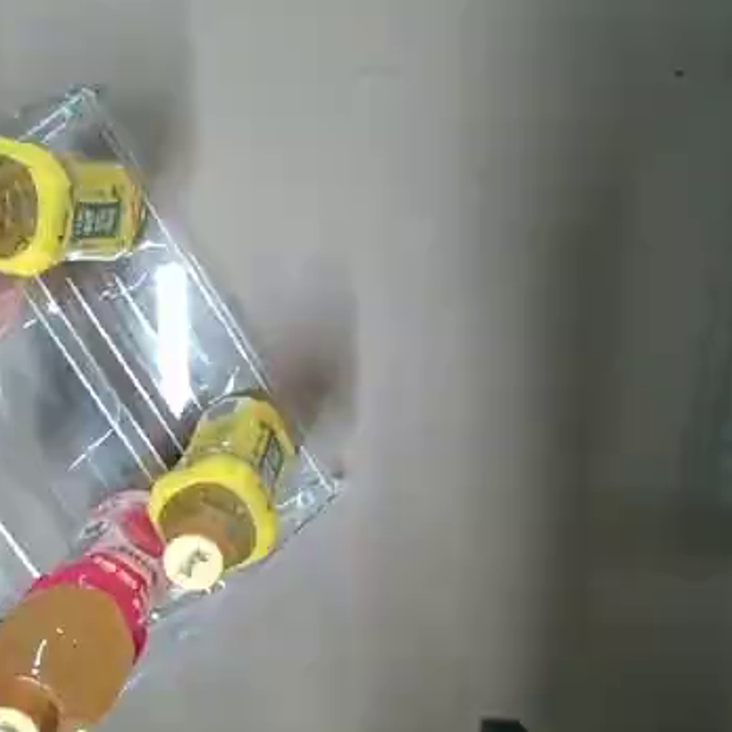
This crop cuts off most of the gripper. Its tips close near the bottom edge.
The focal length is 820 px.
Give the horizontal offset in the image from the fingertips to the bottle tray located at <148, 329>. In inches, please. left by 3.8 inches
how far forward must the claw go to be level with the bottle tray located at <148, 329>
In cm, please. 42.9 centimeters
